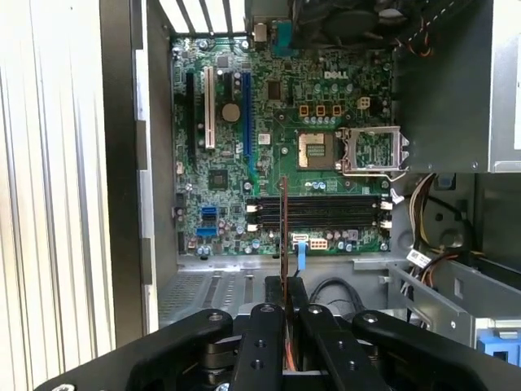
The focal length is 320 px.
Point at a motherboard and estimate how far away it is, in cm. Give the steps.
Position in the image: (266, 112)
Edge pixels: (174, 140), (397, 138)
Size in the image = √((397 - 174)² + (140 - 138)²) = 223 px
Physical size ≈ 24.4 cm
Distance = focal length × physical size / size in the image = 320 × 24.4 / 223 = 35.0 cm
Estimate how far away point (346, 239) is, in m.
0.368
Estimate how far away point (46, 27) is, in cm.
35.6
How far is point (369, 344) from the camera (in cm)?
10.4
